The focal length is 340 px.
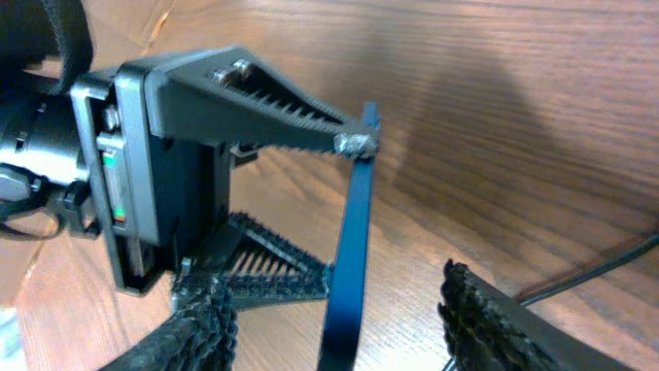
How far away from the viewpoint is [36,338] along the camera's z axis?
538 mm

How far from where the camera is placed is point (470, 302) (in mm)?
78

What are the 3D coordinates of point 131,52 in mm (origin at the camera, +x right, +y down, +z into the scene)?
(-408, -276, 692)

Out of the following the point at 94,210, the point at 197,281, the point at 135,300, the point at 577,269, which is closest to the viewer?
the point at 94,210

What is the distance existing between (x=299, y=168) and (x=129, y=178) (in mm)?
211

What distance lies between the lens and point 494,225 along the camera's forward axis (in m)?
0.207

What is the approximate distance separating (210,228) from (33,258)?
2.380ft

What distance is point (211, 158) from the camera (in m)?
0.158

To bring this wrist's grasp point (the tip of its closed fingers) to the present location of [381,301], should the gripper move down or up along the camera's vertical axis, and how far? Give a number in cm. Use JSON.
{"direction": "down", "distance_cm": 4.7}

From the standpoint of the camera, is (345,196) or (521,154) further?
(345,196)

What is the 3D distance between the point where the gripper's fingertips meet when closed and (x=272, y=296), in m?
0.066

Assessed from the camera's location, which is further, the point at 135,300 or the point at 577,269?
the point at 135,300

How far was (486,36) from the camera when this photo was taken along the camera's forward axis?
254mm

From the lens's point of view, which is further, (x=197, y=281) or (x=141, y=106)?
(x=197, y=281)

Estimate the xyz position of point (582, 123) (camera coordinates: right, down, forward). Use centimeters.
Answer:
(15.3, -3.7, 19.9)

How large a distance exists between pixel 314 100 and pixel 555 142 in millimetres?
160

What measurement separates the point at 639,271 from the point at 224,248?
0.209m

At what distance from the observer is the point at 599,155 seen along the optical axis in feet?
0.618

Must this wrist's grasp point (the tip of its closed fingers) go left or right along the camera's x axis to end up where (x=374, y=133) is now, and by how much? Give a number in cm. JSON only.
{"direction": "right", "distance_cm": 1.9}

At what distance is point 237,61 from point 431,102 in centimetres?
17.7

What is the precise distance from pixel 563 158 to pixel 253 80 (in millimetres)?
184

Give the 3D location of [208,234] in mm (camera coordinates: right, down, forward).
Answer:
(-64, 27, 180)

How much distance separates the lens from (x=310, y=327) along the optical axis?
25.7 cm

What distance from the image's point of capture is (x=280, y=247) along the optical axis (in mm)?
181

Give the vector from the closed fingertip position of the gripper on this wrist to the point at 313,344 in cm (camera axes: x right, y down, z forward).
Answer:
(-1.0, 8.6, 15.6)

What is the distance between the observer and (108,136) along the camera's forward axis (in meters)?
0.109

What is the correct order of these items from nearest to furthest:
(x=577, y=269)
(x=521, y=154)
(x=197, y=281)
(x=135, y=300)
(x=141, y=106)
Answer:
(x=141, y=106) → (x=197, y=281) → (x=577, y=269) → (x=521, y=154) → (x=135, y=300)
